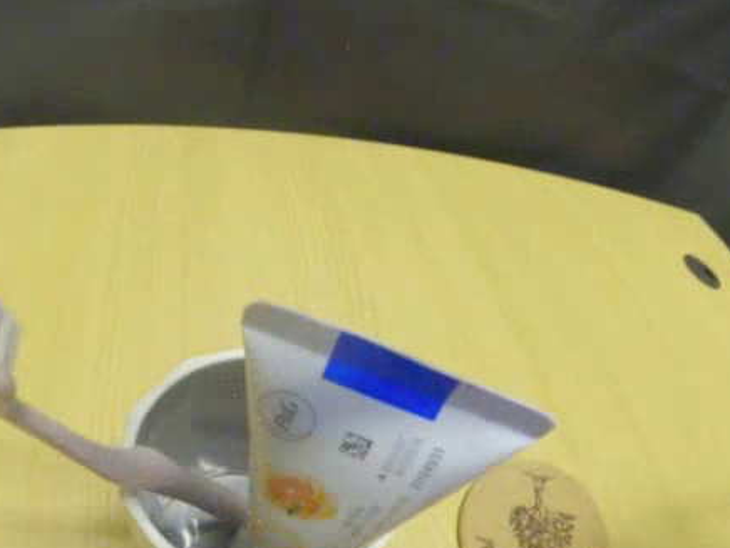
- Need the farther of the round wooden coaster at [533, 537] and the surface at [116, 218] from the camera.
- The surface at [116, 218]
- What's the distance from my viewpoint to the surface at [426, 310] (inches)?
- 14.6 in
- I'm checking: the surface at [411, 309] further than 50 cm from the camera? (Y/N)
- N
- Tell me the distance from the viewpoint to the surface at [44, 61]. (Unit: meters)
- 0.429 m
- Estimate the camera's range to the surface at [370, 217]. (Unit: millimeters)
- 445 mm
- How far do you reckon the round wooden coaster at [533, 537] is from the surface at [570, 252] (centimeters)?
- 32.6 cm
